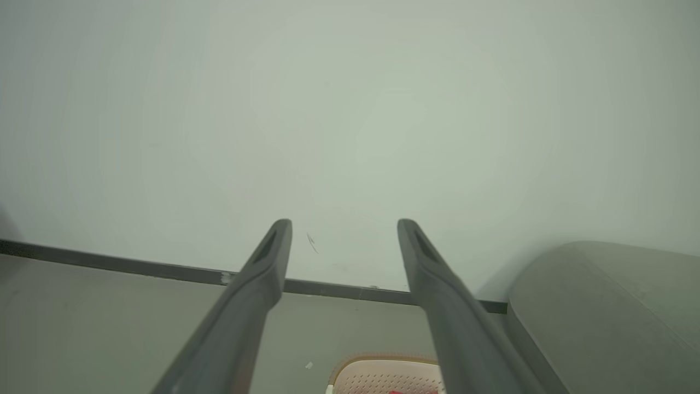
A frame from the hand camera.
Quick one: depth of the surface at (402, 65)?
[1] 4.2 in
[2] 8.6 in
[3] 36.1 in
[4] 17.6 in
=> 4
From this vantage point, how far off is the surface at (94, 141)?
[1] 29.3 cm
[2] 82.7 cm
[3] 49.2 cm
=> 3
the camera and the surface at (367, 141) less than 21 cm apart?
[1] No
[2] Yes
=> 1
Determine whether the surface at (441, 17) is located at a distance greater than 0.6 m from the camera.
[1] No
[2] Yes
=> 1
